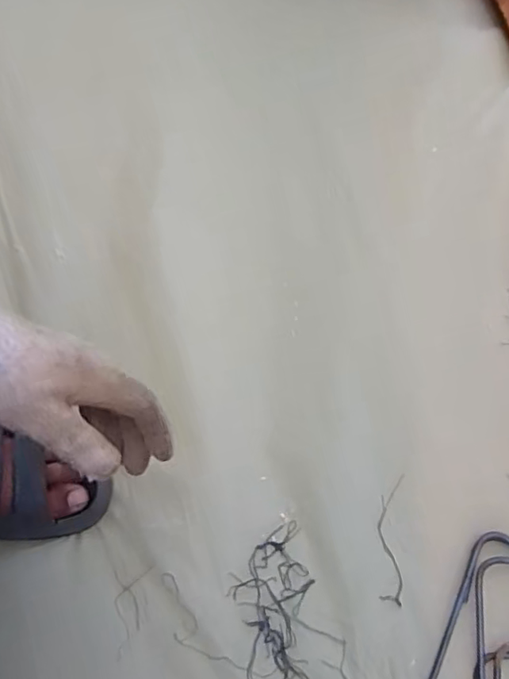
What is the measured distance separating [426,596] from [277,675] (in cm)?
15.7

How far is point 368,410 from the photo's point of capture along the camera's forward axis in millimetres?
632

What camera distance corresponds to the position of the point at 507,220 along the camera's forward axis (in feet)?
2.314

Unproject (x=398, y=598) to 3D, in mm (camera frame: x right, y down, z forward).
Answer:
(137, 247, 530)

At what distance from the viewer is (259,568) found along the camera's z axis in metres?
0.562

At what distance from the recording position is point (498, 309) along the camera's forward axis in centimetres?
66.5

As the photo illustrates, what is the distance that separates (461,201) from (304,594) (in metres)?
0.470

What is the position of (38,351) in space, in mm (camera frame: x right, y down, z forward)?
(-140, 13, 428)

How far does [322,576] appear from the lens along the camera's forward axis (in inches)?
21.74

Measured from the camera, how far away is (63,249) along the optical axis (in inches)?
30.15

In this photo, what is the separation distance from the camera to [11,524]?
588 millimetres

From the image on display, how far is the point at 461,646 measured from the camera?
1.649 ft

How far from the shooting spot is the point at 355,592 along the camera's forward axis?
0.540m

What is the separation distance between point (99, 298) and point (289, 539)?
13.64 inches

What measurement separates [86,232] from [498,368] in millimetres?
501

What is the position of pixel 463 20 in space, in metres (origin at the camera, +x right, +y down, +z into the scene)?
(0.292, -0.425, 0.873)
